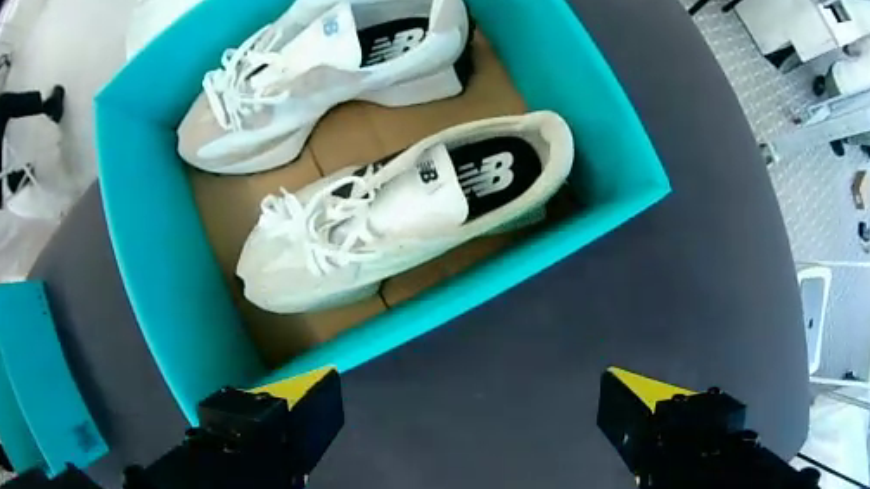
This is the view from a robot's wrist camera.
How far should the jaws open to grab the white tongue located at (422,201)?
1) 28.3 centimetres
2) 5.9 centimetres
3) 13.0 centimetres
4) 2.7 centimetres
2)
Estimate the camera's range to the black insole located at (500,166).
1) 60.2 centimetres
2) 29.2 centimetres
2)
